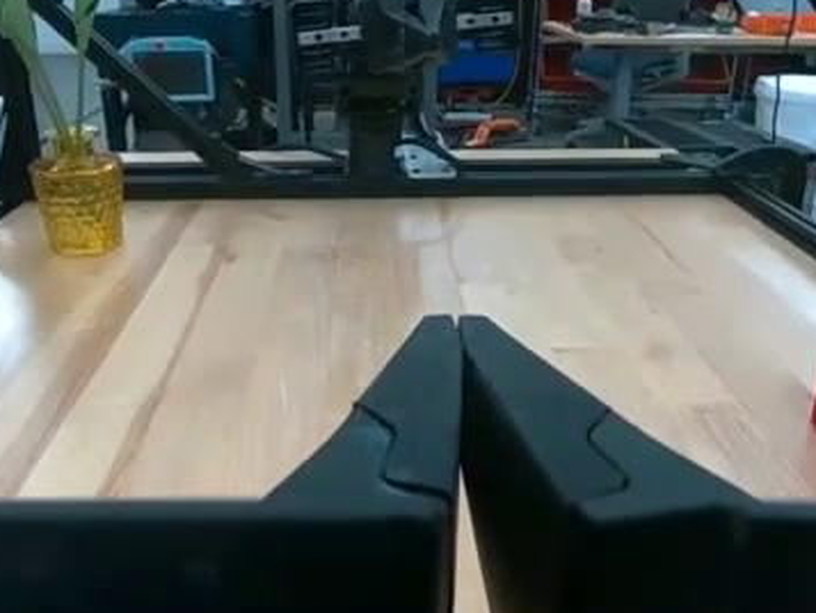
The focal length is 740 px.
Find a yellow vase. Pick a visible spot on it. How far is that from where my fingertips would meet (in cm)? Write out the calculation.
Where the fingertips would meet: at (462, 342), depth ≈ 10.9 cm
Yellow vase: at (74, 177), depth ≈ 60.7 cm
Ahead = object depth - fingertip depth = 60.7 - 10.9 = 49.8 cm
Right of the fingertips ≈ -27.1 cm
Down from the fingertips ≈ -5.1 cm
Total distance = sqrt(ahead^2 + right^2 + down^2) = sqrt(49.8^2 + (-27.1)^2 + (-5.1)^2) = 56.9 cm
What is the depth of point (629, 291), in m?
0.554
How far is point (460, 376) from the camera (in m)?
0.084
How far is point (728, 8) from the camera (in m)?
3.358
